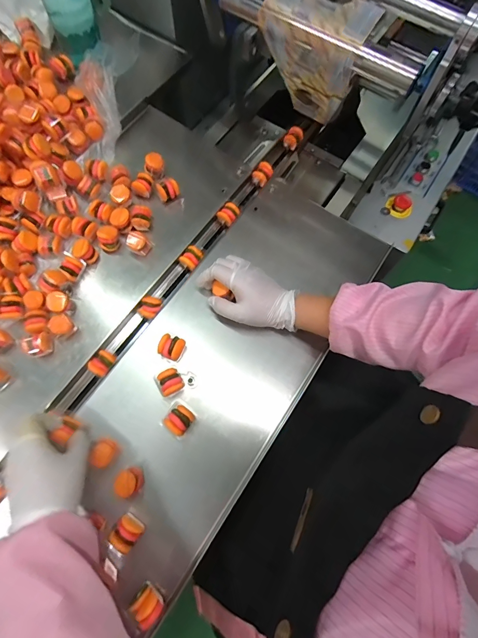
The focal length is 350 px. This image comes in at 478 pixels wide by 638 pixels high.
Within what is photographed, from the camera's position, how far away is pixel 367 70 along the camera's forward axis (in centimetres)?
46.2

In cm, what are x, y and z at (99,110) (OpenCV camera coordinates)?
(-22.2, -33.3, 56.2)

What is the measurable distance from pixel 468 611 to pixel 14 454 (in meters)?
0.38

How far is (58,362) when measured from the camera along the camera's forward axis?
1.585 feet

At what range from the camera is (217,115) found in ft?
2.77

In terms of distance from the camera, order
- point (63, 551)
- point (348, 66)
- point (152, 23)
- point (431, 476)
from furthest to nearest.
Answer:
point (152, 23) > point (348, 66) > point (63, 551) > point (431, 476)

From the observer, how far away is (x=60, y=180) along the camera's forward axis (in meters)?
0.53

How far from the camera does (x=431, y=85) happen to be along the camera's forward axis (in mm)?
428

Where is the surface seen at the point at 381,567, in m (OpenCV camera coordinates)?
(0.085, 0.148, 0.210)

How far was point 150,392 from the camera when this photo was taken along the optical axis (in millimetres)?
497

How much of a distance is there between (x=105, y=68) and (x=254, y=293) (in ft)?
1.45

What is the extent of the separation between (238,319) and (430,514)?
308 mm

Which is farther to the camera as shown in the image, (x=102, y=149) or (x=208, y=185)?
(x=208, y=185)

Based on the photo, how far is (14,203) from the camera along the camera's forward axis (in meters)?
0.51

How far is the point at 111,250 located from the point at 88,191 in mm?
108

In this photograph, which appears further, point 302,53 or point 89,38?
point 89,38

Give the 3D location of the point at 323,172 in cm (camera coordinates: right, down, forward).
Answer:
(15.5, -26.7, 64.3)

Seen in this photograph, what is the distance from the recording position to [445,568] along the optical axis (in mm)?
172

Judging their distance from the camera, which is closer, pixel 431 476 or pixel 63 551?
pixel 431 476

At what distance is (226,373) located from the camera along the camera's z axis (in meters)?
0.51

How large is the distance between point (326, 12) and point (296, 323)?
39.8 cm

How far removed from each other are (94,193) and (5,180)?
125mm

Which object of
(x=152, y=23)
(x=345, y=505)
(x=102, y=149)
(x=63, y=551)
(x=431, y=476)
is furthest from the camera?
(x=152, y=23)
